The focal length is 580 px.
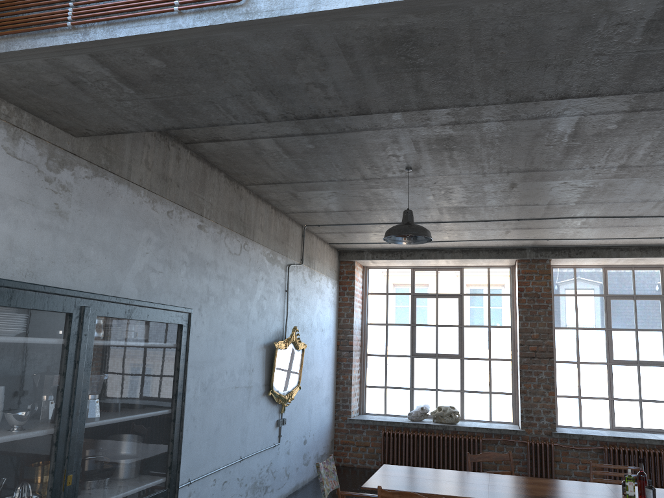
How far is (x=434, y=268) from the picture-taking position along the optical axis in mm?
11202

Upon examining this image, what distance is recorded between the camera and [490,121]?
4.68 m

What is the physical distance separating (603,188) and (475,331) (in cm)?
496

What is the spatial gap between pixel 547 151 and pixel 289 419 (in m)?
5.07

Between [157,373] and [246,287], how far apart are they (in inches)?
113

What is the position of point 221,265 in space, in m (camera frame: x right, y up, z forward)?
(-1.18, -0.18, 6.16)

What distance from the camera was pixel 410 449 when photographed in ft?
32.1

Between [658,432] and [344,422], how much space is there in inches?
210

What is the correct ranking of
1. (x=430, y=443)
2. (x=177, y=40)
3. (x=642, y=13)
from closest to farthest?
(x=642, y=13) < (x=177, y=40) < (x=430, y=443)

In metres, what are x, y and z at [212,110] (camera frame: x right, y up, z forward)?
(-0.72, 0.84, 3.48)

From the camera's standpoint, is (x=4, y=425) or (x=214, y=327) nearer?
(x=4, y=425)

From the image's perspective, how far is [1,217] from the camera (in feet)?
11.2

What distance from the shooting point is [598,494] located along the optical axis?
16.0 ft

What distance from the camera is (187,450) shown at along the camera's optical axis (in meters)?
5.42

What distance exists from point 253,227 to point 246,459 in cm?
274

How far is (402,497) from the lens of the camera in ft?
14.3

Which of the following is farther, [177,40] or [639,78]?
[639,78]

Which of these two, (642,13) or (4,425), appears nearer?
(642,13)

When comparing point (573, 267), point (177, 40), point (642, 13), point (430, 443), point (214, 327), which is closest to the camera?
point (642, 13)

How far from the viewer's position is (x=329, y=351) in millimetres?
10144

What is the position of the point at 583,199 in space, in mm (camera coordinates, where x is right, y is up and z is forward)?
(2995, 591, 6855)

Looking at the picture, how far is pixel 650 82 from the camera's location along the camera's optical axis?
294cm

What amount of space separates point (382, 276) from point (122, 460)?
8.27 metres
